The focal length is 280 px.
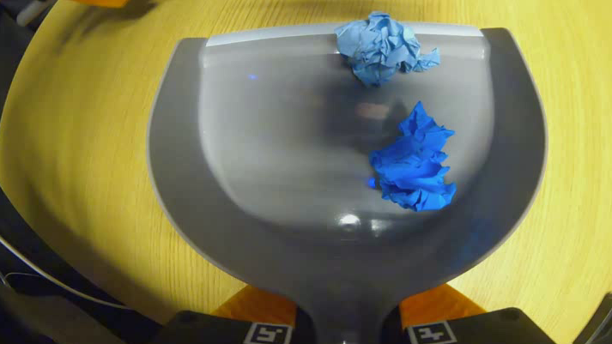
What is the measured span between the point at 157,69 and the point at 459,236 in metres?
0.24

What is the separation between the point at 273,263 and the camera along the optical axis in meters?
0.12

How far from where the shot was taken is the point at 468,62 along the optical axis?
12.9 centimetres

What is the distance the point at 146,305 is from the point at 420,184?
24.0cm

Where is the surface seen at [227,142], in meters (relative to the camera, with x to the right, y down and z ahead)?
(-0.046, -0.018, 0.156)

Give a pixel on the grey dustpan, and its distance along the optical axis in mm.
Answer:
(272, 164), 152 mm

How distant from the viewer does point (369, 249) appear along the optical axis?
13.4cm

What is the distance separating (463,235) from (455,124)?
0.07 metres

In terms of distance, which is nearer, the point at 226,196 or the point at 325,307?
the point at 325,307

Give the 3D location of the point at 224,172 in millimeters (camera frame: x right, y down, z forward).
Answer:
(-48, 2, 156)

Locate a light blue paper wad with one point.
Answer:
(382,47)

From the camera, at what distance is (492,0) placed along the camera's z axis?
13.7cm

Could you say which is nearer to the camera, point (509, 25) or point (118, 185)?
point (509, 25)

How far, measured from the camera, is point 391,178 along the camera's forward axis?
0.417 feet

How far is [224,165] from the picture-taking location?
6.14 inches

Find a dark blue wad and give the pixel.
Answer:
[414, 159]

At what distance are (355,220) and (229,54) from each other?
135 millimetres

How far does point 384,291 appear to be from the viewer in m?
0.10

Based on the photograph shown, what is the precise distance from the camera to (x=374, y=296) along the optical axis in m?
0.10
